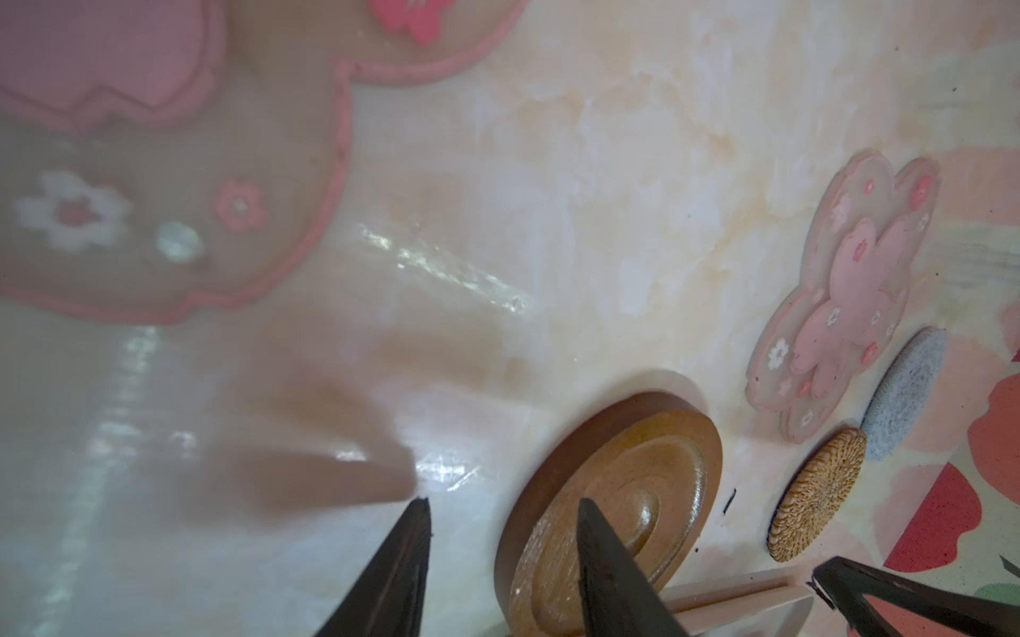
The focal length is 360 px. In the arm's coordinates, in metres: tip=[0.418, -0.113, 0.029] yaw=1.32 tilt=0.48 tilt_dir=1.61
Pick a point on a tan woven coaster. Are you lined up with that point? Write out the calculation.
Tan woven coaster: at (823, 483)
Going straight down, the gripper lands at: (472, 470)
Offset right in the picture ~ 0.264 m
Offset up in the picture ~ -0.113 m
Picture right, in the arm's axes = (cos(yaw), sin(yaw)) = (cos(1.32), sin(1.32)) = (0.248, 0.969)
Picture up, in the arm's axes = (-sin(yaw), cos(yaw)) = (-0.969, 0.248)
Move = offset right * picture right + offset up * picture up = 0.264 * (0.248, 0.969) + (-0.113) * (-0.969, 0.248) = (0.175, 0.228) m
New position = tip + move = (0.418, -0.113) + (0.175, 0.228) = (0.593, 0.115) m
Distance to move = sqrt(0.175**2 + 0.228**2) = 0.287 m
Lined up (within 0.02 m)? 0.287 >= 0.02, so no
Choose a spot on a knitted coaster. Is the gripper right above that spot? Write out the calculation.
Knitted coaster: at (898, 401)
Going straight down, the gripper lands at: (472, 470)
Offset right in the picture ~ 0.346 m
Offset up in the picture ~ -0.071 m (measured in the arm's xy plane; from this camera angle, the point appears above the landing spot)
Picture right, in the arm's axes = (cos(yaw), sin(yaw)) = (cos(1.32), sin(1.32)) = (0.248, 0.969)
Picture up, in the arm's axes = (-sin(yaw), cos(yaw)) = (-0.969, 0.248)
Move = offset right * picture right + offset up * picture up = 0.346 * (0.248, 0.969) + (-0.071) * (-0.969, 0.248) = (0.155, 0.318) m
New position = tip + move = (0.418, -0.113) + (0.155, 0.318) = (0.573, 0.205) m
Distance to move = sqrt(0.155**2 + 0.318**2) = 0.354 m
Lined up (within 0.02 m)? 0.354 >= 0.02, so no
